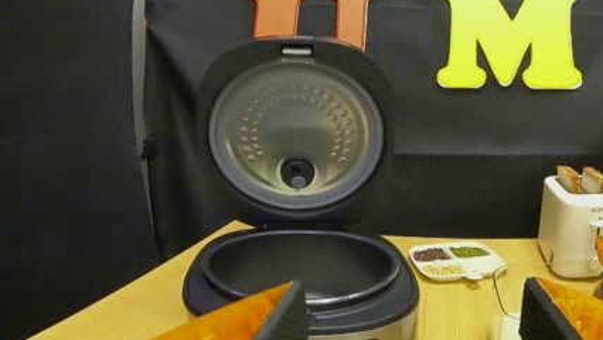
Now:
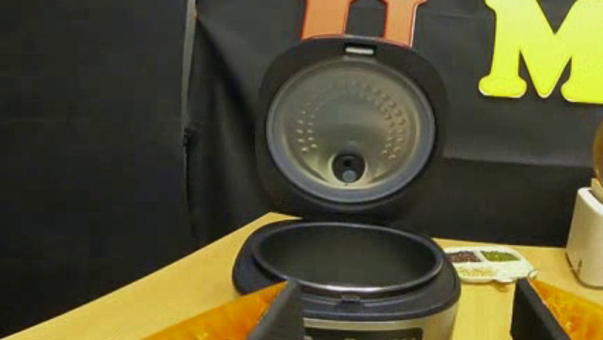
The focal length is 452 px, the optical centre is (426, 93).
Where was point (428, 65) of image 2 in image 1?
[370, 63]
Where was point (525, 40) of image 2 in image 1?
[482, 28]
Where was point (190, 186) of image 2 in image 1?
[153, 198]
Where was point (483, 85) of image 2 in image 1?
[441, 77]
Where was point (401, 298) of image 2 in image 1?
[359, 307]
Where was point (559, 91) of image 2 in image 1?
[521, 78]
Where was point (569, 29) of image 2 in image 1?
[527, 14]
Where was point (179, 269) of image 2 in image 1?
[143, 286]
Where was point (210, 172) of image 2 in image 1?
[172, 182]
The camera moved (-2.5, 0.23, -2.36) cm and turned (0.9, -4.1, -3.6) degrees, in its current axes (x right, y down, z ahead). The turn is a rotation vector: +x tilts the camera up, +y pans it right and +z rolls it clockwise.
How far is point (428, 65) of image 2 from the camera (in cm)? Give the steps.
Same point in image 1: (370, 63)
Lens distortion: small
Without the rotation = (370, 63) rotated by (-0.9, 4.1, 3.6) degrees = (404, 68)
Parallax in x = 404 - 428 = -24 px
Pixels from centre = 404 - 426 = -22 px
Depth = (focal length * move right - pixels from centre * move ahead) / parallax = (452 * (-2.5) - (-22) * (-2.36)) / (-24) = (-1130 - 51.92) / (-24) = -1181.92 / (-24) = 49.2 cm
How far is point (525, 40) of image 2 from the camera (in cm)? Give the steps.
Same point in image 1: (482, 28)
Lens distortion: too large to triangulate
Depth by eye ≈ 103.2 cm
